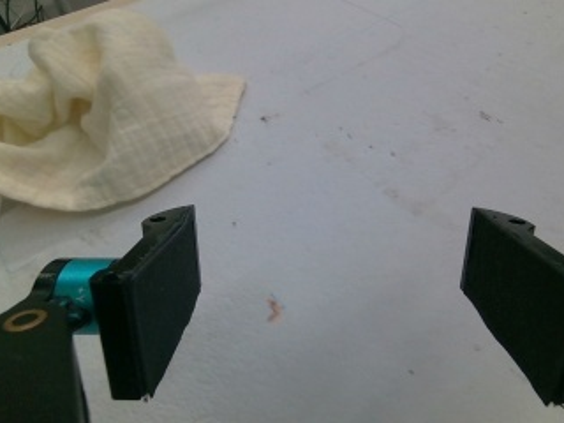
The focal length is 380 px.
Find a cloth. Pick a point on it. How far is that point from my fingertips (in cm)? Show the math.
Where the fingertips would meet: at (327, 236), depth ≈ 11.4 cm
Cloth: at (87, 113), depth ≈ 21.7 cm
Ahead = object depth - fingertip depth = 21.7 - 11.4 = 10.3 cm
Right of the fingertips ≈ -12.8 cm
Down from the fingertips ≈ -6.3 cm
Straight-line distance = sqrt(ahead^2 + right^2 + down^2) = sqrt(10.3^2 + (-12.8)^2 + (-6.3)^2) = 17.6 cm
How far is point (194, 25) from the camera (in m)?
0.35
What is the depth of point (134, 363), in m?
0.07
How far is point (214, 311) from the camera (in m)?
0.17
